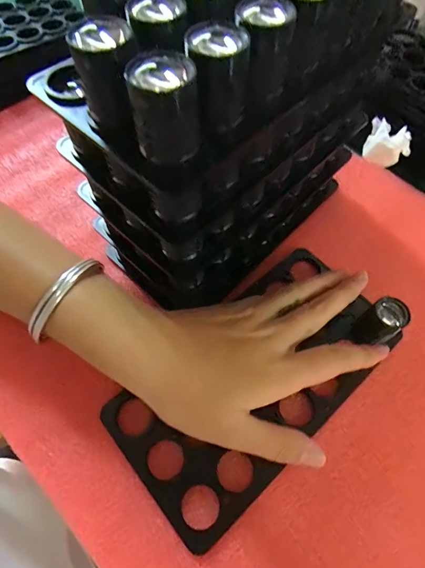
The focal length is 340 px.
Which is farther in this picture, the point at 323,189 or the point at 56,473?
the point at 323,189

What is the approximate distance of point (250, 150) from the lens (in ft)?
0.57

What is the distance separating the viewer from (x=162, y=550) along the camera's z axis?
0.19 metres

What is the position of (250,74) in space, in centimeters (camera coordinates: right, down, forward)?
(1.5, -8.1, 13.3)

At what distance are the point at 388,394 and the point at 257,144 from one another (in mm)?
182

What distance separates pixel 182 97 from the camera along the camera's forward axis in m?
0.11

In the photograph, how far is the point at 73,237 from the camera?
0.28 meters

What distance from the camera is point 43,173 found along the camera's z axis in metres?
0.32

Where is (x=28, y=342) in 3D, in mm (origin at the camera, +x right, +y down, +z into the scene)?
(-126, 40, 234)

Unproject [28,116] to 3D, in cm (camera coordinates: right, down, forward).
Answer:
(-18.4, -16.7, 34.5)

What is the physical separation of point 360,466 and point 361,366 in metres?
0.06

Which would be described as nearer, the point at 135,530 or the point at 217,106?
the point at 217,106

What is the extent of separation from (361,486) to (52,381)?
0.21 metres

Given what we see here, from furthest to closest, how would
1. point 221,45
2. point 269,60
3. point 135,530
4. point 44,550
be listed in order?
1. point 44,550
2. point 135,530
3. point 269,60
4. point 221,45

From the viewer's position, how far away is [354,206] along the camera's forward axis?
0.31 meters

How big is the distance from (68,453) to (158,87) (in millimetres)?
209

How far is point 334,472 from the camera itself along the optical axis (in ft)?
0.68

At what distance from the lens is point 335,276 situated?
236mm

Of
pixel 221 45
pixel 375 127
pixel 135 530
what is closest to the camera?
pixel 221 45

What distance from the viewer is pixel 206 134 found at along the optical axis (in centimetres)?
14.0

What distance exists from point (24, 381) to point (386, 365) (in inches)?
9.67

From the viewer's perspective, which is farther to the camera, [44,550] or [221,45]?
[44,550]

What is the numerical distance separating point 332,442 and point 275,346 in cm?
7.4
